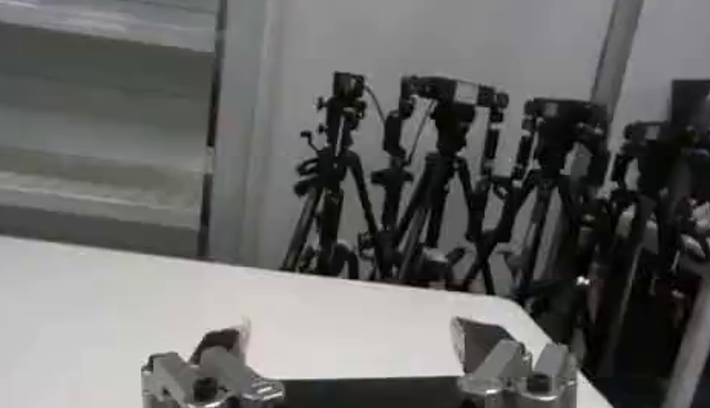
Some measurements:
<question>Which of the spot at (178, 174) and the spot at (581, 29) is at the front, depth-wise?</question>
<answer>The spot at (178, 174)</answer>
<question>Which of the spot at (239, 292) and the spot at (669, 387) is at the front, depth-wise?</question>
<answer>The spot at (239, 292)</answer>
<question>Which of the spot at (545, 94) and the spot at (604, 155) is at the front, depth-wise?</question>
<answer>The spot at (604, 155)</answer>
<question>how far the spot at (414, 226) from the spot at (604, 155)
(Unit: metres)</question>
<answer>0.5 meters</answer>
